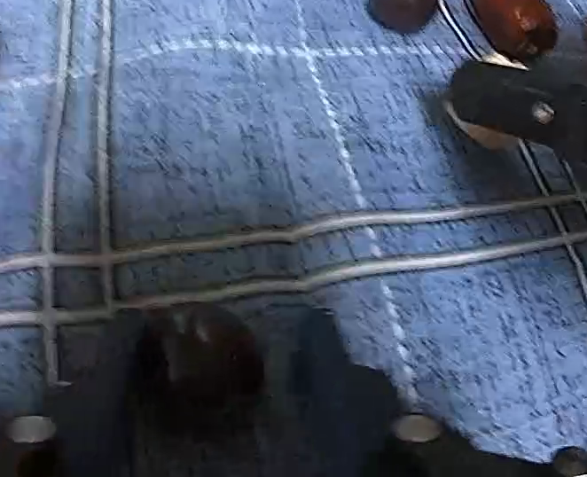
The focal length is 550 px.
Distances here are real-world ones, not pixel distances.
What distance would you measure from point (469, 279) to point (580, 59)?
5.39 inches

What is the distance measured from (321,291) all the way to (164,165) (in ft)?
0.185

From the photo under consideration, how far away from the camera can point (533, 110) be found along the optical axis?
0.126m

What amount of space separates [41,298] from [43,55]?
0.091 m

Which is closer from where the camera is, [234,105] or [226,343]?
[226,343]

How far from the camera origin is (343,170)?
160mm

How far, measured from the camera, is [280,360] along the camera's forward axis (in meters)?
0.130

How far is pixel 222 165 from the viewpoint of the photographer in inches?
6.07

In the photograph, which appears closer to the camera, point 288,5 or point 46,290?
point 46,290

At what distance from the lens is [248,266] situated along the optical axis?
0.140 meters

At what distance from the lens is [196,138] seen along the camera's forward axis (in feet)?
0.516

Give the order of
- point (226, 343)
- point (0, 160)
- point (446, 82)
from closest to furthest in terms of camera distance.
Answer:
point (226, 343), point (0, 160), point (446, 82)

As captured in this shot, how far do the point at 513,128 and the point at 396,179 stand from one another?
1.60 inches

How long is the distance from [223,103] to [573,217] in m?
0.122

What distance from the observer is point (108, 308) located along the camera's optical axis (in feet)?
0.421

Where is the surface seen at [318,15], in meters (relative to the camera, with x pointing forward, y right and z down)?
(0.194, 0.011, -0.084)

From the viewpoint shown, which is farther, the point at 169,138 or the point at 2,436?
the point at 169,138

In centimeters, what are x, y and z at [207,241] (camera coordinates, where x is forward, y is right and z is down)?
(14.2, -2.3, 0.1)

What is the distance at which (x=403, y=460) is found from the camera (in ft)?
0.250

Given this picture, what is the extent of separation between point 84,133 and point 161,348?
74 mm

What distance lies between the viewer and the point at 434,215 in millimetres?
158

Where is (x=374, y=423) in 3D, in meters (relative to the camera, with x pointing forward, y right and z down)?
(0.083, 0.013, 0.030)

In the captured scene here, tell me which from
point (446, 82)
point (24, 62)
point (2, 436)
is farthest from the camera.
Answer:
point (446, 82)
